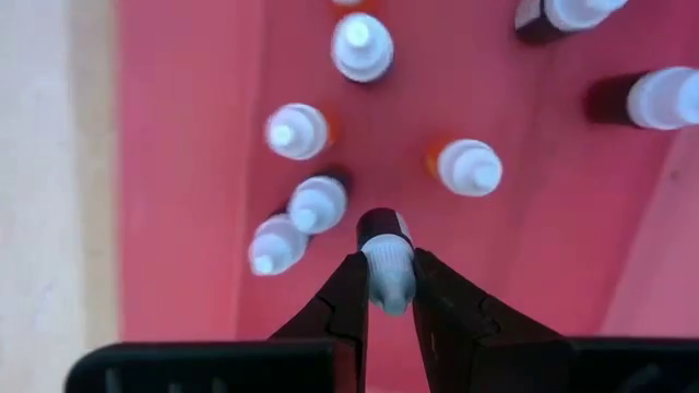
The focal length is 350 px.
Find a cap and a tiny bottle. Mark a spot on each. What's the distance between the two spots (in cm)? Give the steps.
Cap: pixel (363, 43), depth ≈ 9.4 cm
Tiny bottle: pixel (280, 241), depth ≈ 11.7 cm
Gap in the image plane ≈ 6.2 cm
Depth gap = 11.7 − 9.4 = 2.3 cm
Straight-line distance = √(gap in the image plane² + depth gap²) = √(6.2² + 2.3²) = 6.6 cm
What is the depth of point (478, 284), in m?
0.16
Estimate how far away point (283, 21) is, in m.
0.14
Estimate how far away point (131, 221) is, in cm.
16.0
